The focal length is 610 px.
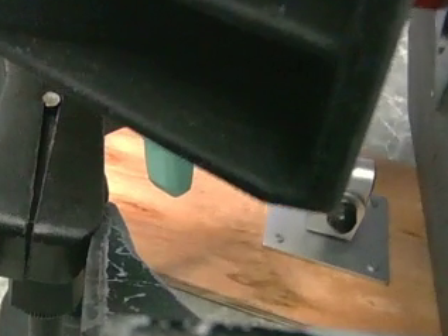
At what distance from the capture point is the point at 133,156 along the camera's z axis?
1.856ft

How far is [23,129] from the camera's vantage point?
4.77 inches

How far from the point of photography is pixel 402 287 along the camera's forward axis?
0.526 m

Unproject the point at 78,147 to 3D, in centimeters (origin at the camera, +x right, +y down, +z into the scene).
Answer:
(-3.0, -0.4, 12.3)

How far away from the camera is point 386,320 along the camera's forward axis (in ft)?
1.636

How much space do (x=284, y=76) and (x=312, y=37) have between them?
0.015m

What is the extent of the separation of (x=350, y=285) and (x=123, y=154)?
0.219 meters

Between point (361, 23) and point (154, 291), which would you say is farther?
point (154, 291)

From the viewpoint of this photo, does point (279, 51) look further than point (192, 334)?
Yes

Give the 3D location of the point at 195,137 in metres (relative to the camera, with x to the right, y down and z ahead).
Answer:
(-0.004, -0.004, 0.075)

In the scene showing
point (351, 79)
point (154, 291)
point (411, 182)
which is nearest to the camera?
point (351, 79)

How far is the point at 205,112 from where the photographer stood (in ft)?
0.249

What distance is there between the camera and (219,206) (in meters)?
0.545

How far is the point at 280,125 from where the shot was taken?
0.242 feet

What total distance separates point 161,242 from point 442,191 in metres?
0.205

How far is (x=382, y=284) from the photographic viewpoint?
1.714 feet
